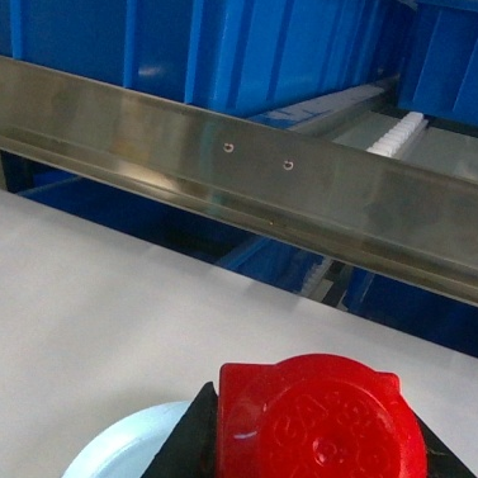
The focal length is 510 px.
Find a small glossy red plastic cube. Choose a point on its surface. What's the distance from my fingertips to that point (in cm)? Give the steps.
Where the fingertips would meet: at (295, 400), depth ≈ 10.1 cm
Small glossy red plastic cube: at (321, 455), depth ≈ 6.7 cm
Ahead = object depth - fingertip depth = 6.7 - 10.1 = -3.4 cm
Right of the fingertips ≈ 0.0 cm
Down from the fingertips ≈ 0.0 cm
Straight-line distance = √(ahead² + right² + down²) = √((-3.4)² + 0.0² + 0.0²) = 3.4 cm
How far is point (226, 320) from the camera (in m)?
0.503
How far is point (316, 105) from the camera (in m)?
0.613
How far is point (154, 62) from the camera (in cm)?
45.8
